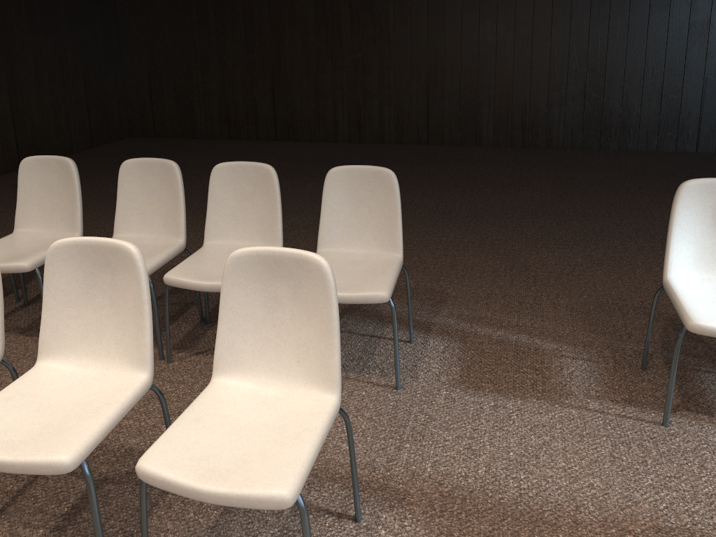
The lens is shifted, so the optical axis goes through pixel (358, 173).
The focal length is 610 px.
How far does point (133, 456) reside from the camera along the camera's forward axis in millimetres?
2322

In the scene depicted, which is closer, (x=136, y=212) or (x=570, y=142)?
(x=136, y=212)

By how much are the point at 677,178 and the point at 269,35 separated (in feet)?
17.3

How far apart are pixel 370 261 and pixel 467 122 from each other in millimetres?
5221

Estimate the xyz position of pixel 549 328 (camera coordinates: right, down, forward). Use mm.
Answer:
(1002, 809, 3212)

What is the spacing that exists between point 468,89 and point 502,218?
123 inches

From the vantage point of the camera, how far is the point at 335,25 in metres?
8.02

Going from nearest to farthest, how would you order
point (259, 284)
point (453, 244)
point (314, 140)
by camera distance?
point (259, 284) → point (453, 244) → point (314, 140)

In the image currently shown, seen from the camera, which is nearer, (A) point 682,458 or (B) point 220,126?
(A) point 682,458

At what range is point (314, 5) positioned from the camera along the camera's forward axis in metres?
8.03

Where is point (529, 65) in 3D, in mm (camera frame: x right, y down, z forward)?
(2108, -1332, 7524)

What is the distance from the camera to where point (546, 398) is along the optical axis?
2614mm

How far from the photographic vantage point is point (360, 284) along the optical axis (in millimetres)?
2686

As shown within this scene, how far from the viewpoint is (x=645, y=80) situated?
23.7 feet

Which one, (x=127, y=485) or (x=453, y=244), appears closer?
(x=127, y=485)

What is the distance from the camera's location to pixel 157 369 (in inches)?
115

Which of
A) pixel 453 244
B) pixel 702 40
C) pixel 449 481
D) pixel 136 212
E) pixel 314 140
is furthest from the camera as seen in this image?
pixel 314 140

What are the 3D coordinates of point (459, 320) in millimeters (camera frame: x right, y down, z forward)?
(551, 794, 3317)

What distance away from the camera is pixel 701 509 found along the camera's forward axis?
201 centimetres

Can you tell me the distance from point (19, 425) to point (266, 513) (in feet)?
2.72

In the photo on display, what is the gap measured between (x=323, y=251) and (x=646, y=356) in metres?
1.57

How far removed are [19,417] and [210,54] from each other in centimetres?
723

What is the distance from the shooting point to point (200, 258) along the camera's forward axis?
3.02 m
